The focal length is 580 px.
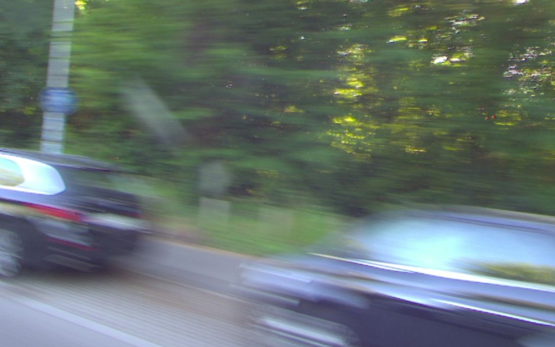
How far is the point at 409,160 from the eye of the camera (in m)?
18.1

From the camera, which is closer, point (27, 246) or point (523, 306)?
point (523, 306)

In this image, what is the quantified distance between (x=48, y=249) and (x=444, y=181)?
518 inches

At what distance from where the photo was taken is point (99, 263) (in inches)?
264

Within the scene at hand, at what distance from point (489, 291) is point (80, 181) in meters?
5.38

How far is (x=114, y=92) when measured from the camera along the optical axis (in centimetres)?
1153

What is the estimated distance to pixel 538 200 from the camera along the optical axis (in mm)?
14875

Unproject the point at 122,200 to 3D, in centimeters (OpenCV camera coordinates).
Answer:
(-190, 32, 709)

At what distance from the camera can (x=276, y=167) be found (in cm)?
1201

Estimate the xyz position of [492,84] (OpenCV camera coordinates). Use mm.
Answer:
(5758, -2284, 15462)

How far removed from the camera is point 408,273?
170 inches

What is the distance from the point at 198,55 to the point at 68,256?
6378 mm

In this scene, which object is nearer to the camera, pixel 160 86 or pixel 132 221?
pixel 132 221

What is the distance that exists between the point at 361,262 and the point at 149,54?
310 inches

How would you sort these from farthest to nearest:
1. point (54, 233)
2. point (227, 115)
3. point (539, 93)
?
point (539, 93) > point (227, 115) > point (54, 233)

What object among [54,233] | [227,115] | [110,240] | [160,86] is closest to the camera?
[54,233]

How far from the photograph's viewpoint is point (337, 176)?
1837 cm

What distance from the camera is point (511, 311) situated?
3855mm

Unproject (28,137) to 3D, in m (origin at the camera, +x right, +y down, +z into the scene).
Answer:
(-13.23, -1.83, 30.81)

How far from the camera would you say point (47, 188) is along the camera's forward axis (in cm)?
668

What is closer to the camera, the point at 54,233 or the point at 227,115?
the point at 54,233

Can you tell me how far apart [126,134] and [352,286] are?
2337cm

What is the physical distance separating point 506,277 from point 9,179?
18.6 ft
